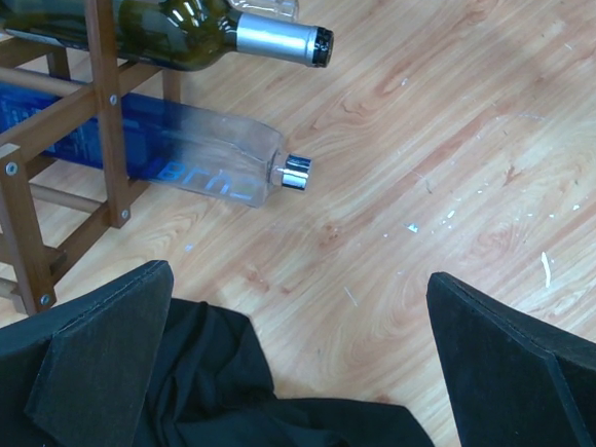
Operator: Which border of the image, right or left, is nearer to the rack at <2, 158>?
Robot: Left
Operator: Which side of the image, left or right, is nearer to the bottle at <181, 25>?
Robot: Left
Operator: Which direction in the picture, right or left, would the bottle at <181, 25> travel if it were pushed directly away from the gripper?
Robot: Left
